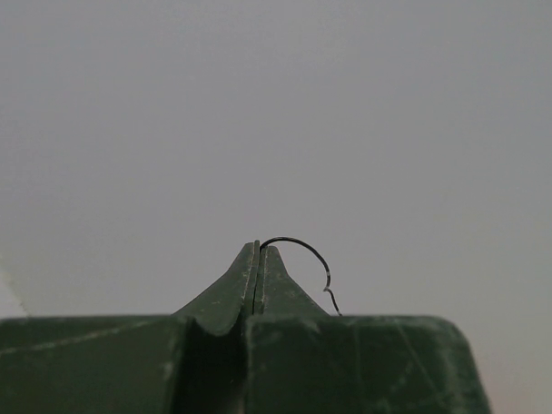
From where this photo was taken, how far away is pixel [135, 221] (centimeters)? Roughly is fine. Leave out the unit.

26

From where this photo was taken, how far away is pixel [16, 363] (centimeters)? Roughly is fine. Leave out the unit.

3

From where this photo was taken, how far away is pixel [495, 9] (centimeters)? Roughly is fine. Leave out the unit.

23

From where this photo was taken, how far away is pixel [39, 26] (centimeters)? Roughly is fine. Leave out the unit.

21

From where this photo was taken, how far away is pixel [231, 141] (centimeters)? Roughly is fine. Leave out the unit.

24

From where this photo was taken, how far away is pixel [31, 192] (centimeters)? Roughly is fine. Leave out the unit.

24

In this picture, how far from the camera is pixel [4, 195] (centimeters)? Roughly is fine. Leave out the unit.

24

